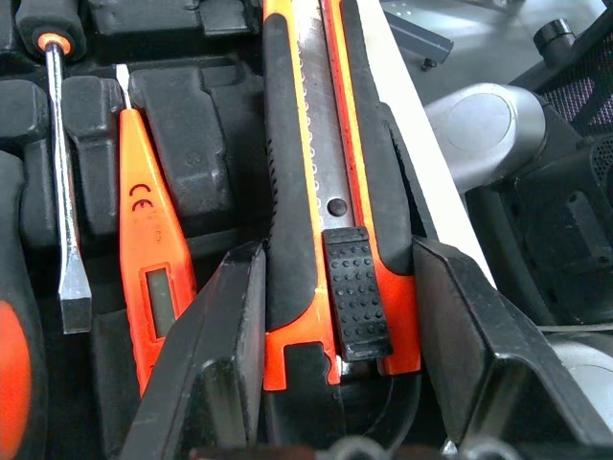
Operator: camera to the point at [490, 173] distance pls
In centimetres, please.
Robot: Approximately 31.8 cm
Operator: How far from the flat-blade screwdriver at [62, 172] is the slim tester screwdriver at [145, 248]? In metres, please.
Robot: Approximately 0.034 m
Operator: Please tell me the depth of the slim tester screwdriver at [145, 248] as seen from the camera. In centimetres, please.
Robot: Approximately 9.7 cm
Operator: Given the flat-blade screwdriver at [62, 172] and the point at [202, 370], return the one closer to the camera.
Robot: The point at [202, 370]
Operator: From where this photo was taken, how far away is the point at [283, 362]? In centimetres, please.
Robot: Approximately 8.5 cm
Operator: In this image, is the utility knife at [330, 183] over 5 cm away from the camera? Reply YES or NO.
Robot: YES
